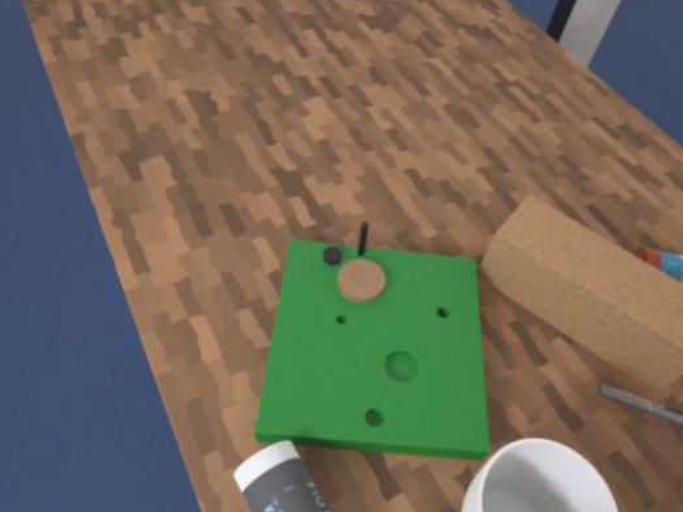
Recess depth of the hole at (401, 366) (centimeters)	0.7
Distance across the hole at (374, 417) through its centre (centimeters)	1.6
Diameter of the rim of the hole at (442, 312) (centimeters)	1.2
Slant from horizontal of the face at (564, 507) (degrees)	79
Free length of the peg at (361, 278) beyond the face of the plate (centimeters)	0.8
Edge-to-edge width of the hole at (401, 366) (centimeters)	3.1
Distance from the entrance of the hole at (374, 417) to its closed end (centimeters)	0.9
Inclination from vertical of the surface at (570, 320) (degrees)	0
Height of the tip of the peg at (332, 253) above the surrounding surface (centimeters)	0.7
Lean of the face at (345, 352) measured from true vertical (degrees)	90
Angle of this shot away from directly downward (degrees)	37
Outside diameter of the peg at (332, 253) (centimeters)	1.9
